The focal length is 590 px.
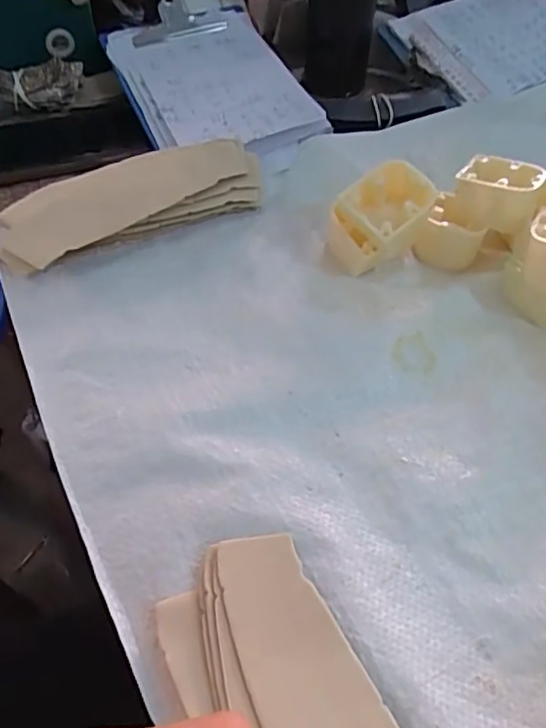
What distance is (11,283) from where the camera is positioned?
0.422m

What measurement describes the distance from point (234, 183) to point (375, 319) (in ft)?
0.518

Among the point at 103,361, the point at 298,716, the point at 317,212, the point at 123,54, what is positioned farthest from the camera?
the point at 123,54

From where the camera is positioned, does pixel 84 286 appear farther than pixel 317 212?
No

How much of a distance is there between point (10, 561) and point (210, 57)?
85.6cm

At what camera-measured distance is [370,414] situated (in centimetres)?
35.9

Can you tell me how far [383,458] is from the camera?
342 mm

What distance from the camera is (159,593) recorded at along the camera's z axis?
29.6cm

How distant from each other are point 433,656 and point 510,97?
1.790 ft

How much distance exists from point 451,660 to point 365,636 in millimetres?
41

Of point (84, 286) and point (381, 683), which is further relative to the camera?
point (84, 286)

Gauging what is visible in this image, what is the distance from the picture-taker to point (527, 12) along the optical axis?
672 mm

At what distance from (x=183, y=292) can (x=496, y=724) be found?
30.3 centimetres

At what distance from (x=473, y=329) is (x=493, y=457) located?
0.332 ft

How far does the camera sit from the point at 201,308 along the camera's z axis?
405mm

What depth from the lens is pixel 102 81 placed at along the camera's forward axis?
1.885 feet

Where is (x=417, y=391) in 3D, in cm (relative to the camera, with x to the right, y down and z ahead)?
(9.0, 1.7, 36.9)

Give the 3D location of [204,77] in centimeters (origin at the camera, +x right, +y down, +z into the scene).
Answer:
(-6.2, -25.9, 53.1)

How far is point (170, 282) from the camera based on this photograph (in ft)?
1.387

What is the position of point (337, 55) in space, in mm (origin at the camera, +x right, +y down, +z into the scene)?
(67, -319, 601)

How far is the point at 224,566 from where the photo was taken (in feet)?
0.949

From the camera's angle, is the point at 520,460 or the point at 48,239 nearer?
the point at 520,460

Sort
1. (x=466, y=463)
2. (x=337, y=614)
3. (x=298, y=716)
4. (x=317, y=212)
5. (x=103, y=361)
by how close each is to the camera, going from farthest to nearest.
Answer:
(x=317, y=212)
(x=103, y=361)
(x=466, y=463)
(x=337, y=614)
(x=298, y=716)
